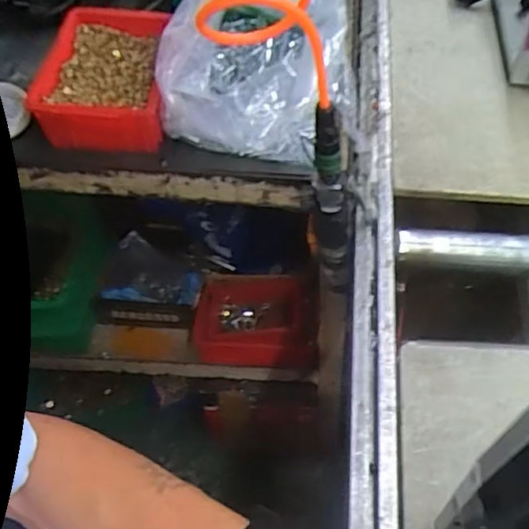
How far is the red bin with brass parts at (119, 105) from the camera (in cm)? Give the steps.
Endpoints: (98, 8), (98, 151)
Real size ~ 16.6 cm
Size in pixels = 151 - 8 = 143 px
Focal length ~ 600 px
Distance from the camera = focal length * real size / size in pixels = 600 * 16.6 / 143 = 69.7 cm
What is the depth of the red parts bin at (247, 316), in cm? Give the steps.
Endpoints: (193, 323), (317, 323)
Real size ~ 20.6 cm
Size in pixels = 317 - 193 = 124 px
Distance from the camera = focal length * real size / size in pixels = 600 * 20.6 / 124 = 99.7 cm
